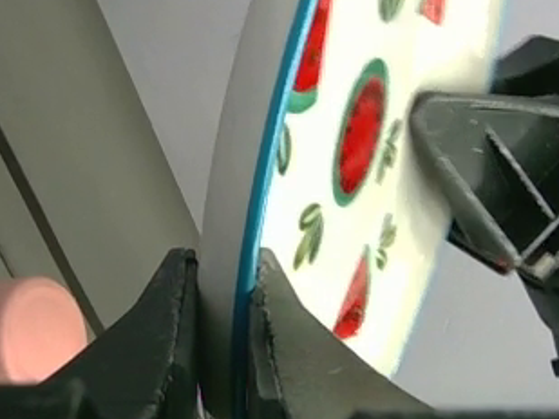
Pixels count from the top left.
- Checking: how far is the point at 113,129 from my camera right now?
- 712 mm
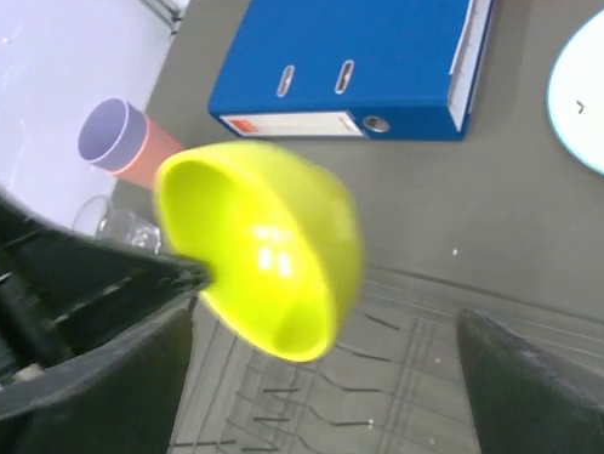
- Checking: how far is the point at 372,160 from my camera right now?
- 550 mm
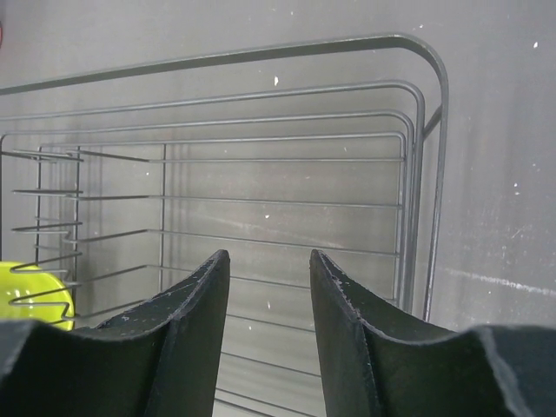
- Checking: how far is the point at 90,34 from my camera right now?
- 343 mm
